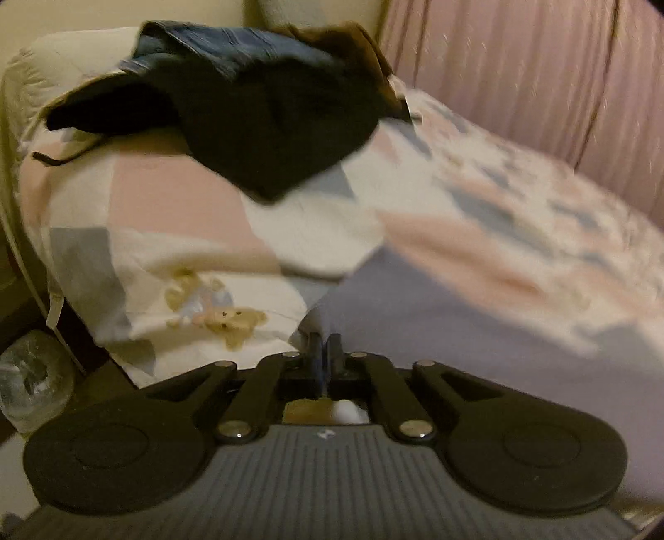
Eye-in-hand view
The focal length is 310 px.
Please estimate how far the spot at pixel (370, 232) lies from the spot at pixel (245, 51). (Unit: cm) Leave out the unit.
27.2

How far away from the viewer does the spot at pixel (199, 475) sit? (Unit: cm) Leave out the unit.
4.4

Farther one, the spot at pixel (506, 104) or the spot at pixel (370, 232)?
spot at pixel (506, 104)

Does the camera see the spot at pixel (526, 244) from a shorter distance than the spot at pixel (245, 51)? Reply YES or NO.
NO.

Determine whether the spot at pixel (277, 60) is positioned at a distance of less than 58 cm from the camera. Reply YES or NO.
YES.

